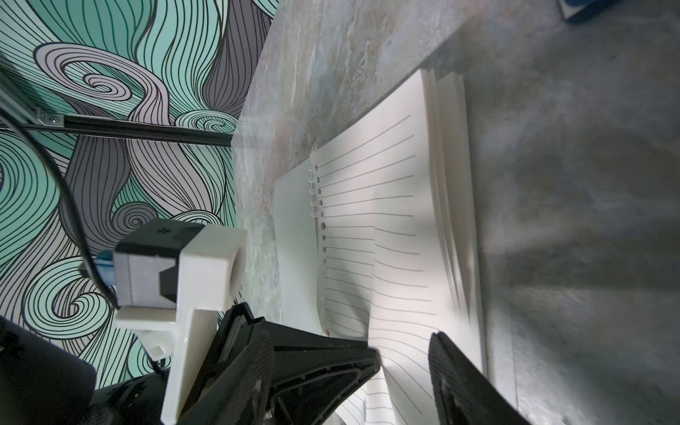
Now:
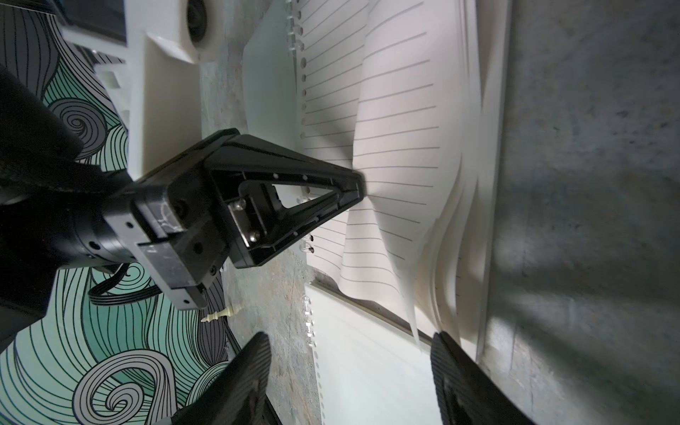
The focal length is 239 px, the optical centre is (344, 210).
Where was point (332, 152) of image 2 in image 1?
[354, 315]
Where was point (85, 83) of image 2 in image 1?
[148, 189]
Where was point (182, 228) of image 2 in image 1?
out of view
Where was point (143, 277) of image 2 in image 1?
hidden
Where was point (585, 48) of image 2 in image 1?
[581, 359]
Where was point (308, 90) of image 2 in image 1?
[332, 249]
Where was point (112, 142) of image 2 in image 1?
hidden
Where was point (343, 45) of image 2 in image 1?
[361, 232]
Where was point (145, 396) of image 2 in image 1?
out of view
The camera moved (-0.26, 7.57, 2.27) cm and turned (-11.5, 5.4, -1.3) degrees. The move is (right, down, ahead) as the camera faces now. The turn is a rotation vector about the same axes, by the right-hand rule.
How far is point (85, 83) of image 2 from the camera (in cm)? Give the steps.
Match in image 1: (148, 189)
Lens distortion: small, but non-square pixels can throw off triangulation
Estimated depth ~ 53.4 cm
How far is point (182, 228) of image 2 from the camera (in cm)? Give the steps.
Match in image 1: out of view, so can't triangulate
Estimated depth ~ 10.6 cm
